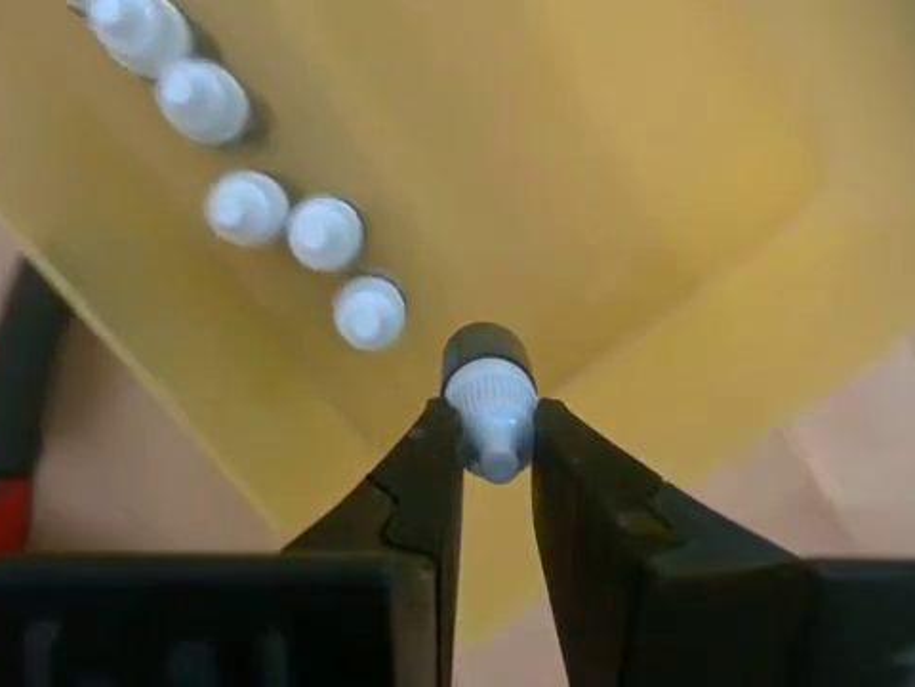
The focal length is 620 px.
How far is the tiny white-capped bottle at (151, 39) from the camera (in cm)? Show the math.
True size: about 2.0 cm
Edge pixels: (98, 39), (193, 39)
Size in pixels = 193 - 98 = 95 px
Depth = focal length * true size / size in pixels = 620 * 2.0 / 95 = 13.1 cm
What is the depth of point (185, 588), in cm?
3.3
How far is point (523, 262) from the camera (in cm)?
18.7
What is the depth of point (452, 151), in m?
0.179
